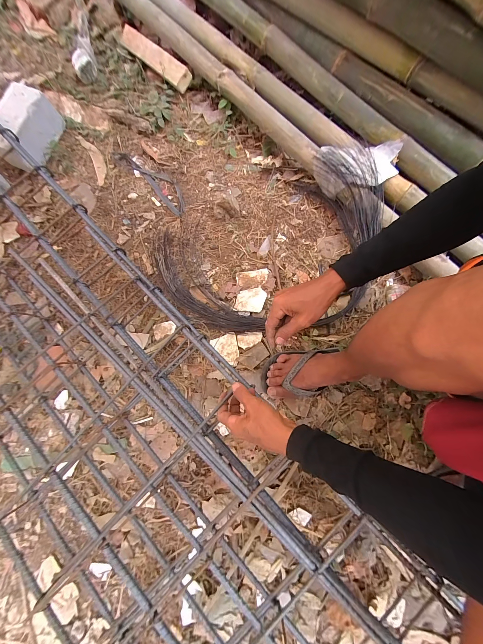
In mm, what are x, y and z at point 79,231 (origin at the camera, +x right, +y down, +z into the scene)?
(-451, -251, 667)

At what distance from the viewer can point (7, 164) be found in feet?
2.29

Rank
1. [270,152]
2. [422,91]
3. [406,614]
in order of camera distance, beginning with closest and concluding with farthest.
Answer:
[406,614] → [422,91] → [270,152]

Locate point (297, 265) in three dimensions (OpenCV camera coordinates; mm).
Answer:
(153, -156, 662)

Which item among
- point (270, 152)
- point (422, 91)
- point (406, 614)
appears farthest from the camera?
point (270, 152)

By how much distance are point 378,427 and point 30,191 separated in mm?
1130

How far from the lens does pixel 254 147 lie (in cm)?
72.8

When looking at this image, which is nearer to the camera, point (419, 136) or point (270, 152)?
point (419, 136)

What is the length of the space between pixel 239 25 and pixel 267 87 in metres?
0.20

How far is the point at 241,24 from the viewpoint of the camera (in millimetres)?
671

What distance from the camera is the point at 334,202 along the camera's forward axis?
2.151 feet

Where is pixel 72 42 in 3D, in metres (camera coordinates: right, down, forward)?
(-0.542, -0.897, 0.768)

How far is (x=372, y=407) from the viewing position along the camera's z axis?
1.935 ft

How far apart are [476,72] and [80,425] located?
111.4 cm

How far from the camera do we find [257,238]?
681 mm

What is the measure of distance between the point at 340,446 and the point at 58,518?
24.54 inches

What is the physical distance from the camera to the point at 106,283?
25.35 inches

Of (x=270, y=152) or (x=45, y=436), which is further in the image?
(x=270, y=152)

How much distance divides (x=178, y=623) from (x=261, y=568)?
0.19 meters

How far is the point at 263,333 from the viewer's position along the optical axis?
2.049ft

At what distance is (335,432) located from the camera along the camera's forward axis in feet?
1.87

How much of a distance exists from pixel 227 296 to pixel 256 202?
291mm
